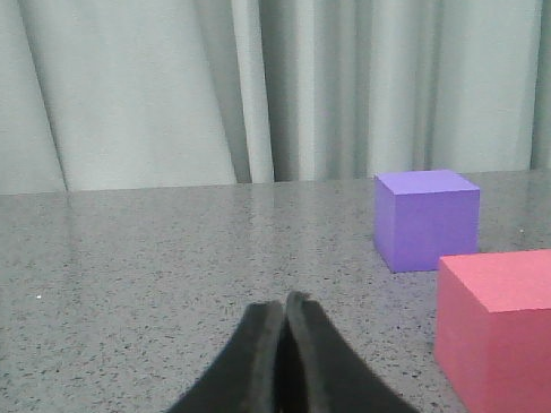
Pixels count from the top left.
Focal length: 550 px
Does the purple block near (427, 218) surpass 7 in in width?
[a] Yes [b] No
b
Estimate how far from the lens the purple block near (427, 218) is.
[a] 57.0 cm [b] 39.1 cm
b
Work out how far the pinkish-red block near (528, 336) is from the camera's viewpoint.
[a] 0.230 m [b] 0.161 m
a
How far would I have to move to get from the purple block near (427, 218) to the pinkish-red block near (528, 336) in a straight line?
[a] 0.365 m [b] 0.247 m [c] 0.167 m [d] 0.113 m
c
